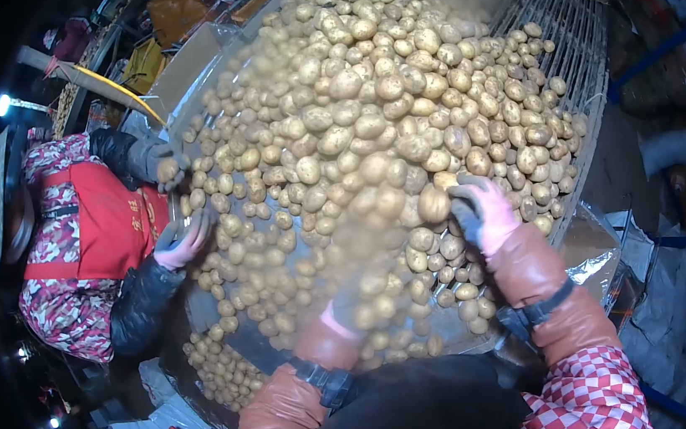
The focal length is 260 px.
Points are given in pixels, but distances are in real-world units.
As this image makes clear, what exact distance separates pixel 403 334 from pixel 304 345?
8.81 inches

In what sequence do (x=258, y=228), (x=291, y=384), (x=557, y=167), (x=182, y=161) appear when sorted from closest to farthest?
1. (x=291, y=384)
2. (x=557, y=167)
3. (x=182, y=161)
4. (x=258, y=228)

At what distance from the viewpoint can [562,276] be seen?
257 mm

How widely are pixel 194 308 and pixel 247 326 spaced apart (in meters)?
0.179

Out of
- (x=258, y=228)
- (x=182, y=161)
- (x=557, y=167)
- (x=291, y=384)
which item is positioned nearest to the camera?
(x=291, y=384)

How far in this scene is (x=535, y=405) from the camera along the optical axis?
5.41 inches

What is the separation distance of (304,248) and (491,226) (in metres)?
0.385

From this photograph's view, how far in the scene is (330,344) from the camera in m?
0.384

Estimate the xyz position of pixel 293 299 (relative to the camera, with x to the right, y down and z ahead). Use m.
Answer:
(-0.114, 0.190, 0.552)

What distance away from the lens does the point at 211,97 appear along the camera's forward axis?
0.601m

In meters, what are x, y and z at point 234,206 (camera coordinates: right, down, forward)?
(-0.271, -0.020, 0.603)

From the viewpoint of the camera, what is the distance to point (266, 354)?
574 mm

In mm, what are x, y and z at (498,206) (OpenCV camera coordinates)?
(224, -14, 324)

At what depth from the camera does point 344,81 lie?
1.268 ft

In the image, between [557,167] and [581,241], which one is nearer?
[557,167]

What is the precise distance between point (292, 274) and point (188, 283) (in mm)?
321

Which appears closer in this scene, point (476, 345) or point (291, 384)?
point (291, 384)

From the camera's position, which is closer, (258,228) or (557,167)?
(557,167)

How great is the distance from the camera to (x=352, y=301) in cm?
39.4

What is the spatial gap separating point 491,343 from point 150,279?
0.723 meters

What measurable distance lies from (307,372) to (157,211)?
0.560 meters

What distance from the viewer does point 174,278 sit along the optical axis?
43.4 cm

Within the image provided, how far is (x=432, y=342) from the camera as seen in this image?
0.481m
